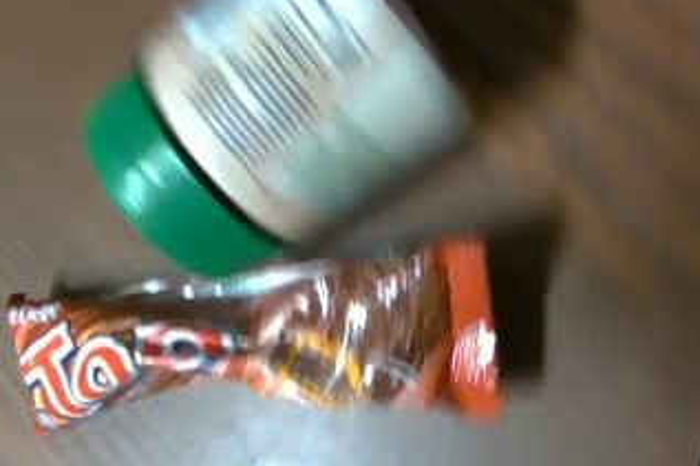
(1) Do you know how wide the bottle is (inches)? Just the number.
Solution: 3.3
